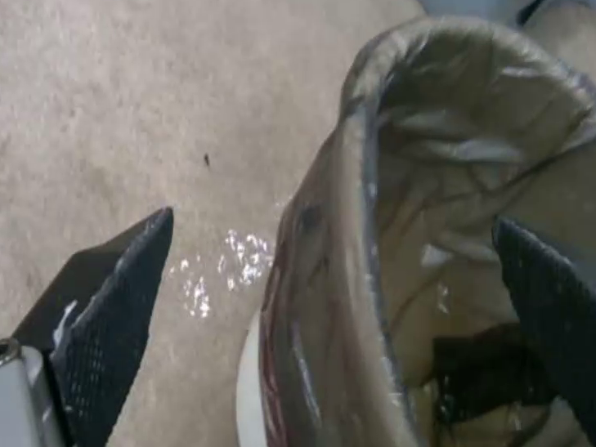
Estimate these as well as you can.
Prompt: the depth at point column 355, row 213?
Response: About 157 mm

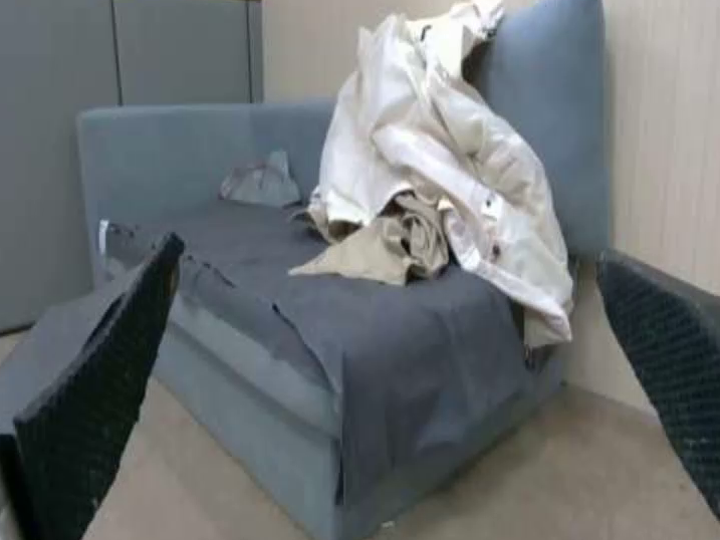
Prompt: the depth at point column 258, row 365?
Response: About 801 mm

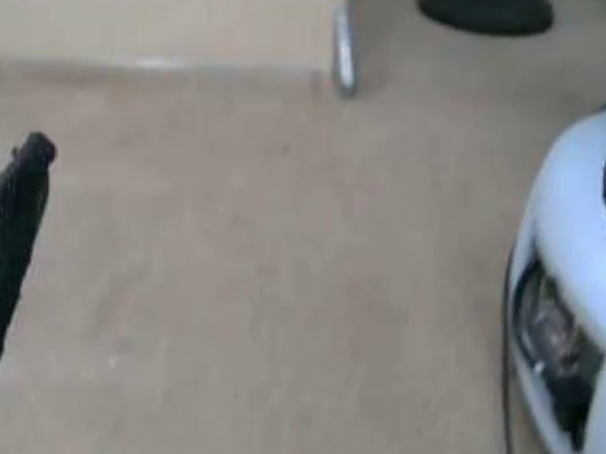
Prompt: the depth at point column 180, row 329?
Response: About 853 mm

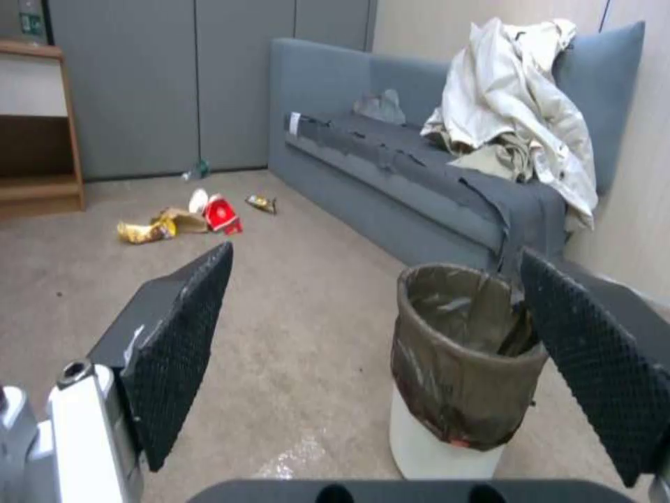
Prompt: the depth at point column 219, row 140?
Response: About 1791 mm

